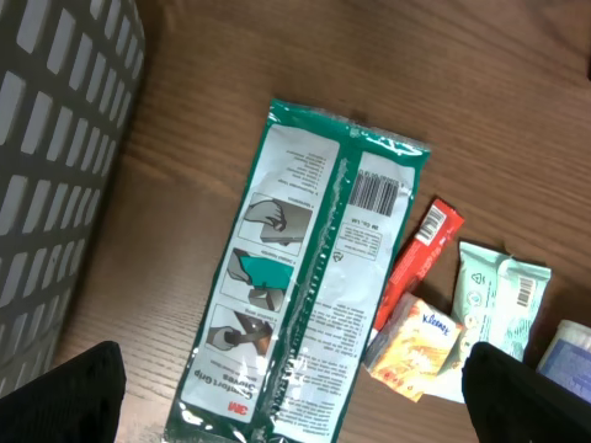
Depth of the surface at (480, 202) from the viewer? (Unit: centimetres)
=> Around 35.7 centimetres
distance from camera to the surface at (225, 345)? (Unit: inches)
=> Around 12.6 inches
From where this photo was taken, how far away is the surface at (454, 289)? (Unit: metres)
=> Around 0.354 metres
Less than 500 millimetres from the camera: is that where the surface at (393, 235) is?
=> Yes
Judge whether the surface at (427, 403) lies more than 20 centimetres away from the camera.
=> Yes
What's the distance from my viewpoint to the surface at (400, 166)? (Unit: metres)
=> Around 0.333 metres
